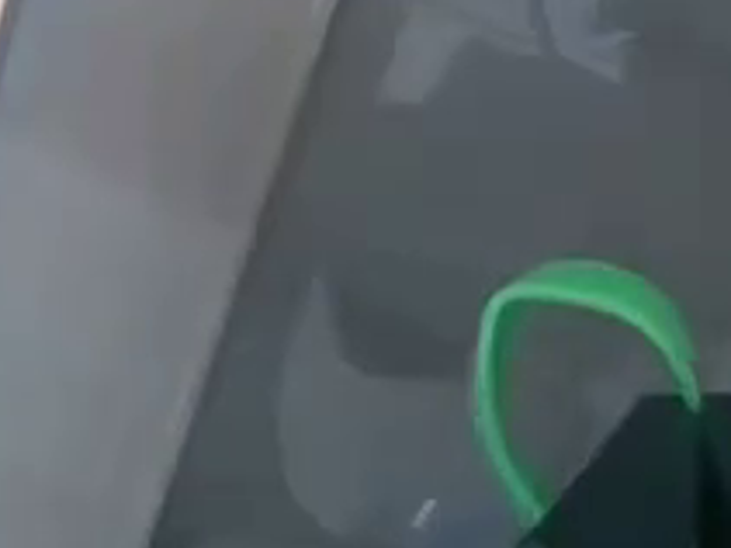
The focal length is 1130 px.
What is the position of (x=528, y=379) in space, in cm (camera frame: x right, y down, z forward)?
(2.1, 1.3, 14.2)

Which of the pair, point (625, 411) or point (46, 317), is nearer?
point (625, 411)

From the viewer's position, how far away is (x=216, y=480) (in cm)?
15.9

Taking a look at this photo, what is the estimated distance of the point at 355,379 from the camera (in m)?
0.149

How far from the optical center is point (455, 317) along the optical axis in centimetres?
14.3

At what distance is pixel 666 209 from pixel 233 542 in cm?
7.5

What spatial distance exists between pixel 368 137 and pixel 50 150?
4.3 centimetres

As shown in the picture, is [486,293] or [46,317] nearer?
[486,293]

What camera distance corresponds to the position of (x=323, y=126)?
0.142m

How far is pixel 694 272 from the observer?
13.2 cm

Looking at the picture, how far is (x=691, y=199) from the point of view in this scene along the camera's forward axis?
0.426 ft

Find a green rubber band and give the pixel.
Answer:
[521, 358]

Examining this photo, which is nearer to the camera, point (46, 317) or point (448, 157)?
point (448, 157)

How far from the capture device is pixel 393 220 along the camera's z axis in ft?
0.466

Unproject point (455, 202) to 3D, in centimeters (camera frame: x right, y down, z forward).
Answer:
(1.2, -0.9, 13.9)

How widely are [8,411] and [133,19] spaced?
5.7cm

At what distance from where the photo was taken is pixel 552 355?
0.459 feet
